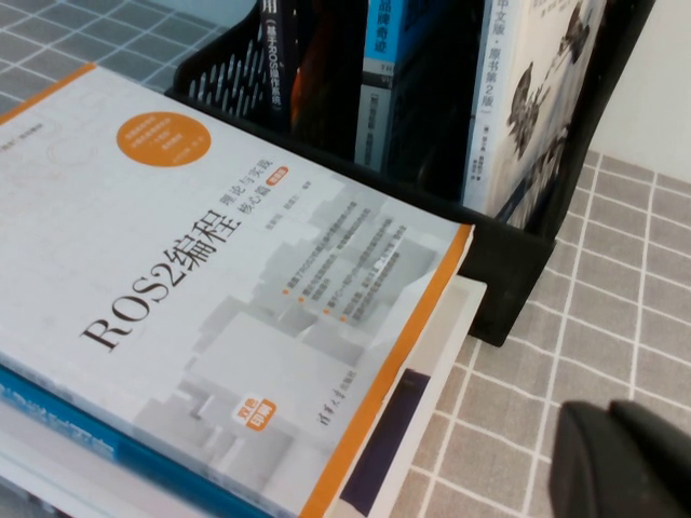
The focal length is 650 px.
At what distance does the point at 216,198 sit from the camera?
0.35 m

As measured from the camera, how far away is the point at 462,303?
38.0 cm

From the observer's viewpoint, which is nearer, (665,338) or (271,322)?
(271,322)

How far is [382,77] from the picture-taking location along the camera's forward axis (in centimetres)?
39.5

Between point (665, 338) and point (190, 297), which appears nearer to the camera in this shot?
point (190, 297)

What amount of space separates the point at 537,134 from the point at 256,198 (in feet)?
0.67

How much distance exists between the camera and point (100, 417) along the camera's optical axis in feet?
0.86

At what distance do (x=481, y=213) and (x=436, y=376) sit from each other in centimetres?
9.4

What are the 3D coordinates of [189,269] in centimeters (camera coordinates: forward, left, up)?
(31.3, 7.4, 0.2)

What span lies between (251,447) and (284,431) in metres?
0.01

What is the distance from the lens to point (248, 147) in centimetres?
38.3

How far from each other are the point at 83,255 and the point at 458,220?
0.20 m

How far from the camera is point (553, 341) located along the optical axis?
432mm

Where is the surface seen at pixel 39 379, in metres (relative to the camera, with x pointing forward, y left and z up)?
(0.266, 0.123, -0.043)

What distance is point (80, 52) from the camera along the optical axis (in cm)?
55.6

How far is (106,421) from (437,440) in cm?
18.3

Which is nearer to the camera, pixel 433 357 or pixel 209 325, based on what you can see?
pixel 209 325

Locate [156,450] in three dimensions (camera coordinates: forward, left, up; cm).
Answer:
(25.5, 7.2, -6.9)

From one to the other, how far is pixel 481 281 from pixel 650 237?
217mm

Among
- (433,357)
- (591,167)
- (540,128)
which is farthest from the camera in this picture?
(591,167)

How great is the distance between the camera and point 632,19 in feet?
1.39

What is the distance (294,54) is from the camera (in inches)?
16.69

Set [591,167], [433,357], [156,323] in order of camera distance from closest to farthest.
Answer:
[156,323], [433,357], [591,167]
